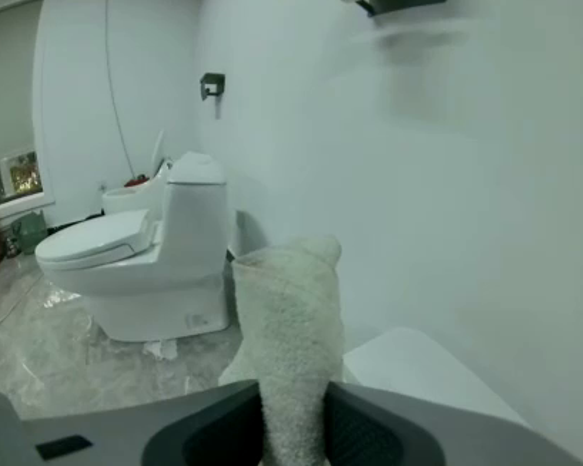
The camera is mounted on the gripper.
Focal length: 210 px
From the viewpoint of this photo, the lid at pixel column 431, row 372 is 0.19 metres away.
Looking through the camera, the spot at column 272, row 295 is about 0.10 metres away.
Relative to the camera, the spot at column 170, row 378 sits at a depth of 0.58 metres.
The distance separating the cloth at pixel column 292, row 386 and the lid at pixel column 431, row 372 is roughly 0.22 metres.
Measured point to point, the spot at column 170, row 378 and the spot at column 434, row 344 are 0.80 metres apart.
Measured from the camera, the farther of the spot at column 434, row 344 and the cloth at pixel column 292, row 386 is the spot at column 434, row 344.
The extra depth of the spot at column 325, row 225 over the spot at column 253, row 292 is 0.45 metres.
